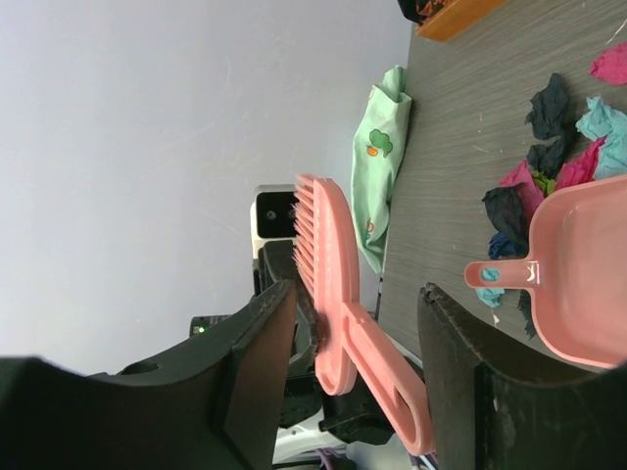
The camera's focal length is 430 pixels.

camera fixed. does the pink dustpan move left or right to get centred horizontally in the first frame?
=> left
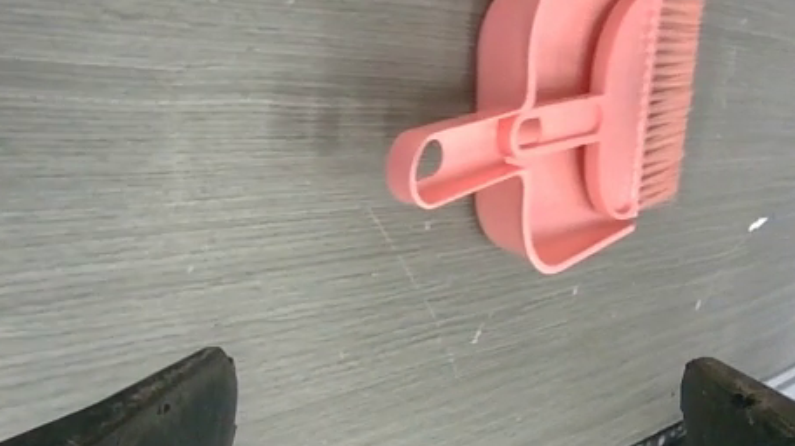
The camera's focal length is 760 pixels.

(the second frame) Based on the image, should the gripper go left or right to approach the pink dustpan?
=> right
